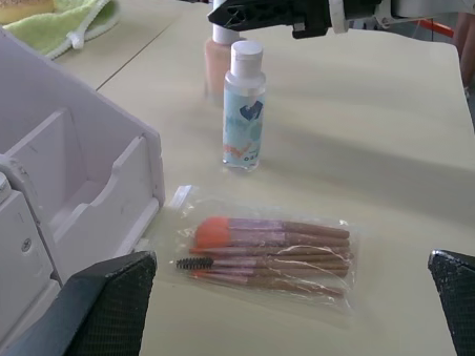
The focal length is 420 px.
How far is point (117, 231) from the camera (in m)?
0.251
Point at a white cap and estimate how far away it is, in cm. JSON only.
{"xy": [246, 51], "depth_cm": 27.9}
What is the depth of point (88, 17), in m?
0.493
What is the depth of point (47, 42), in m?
0.450
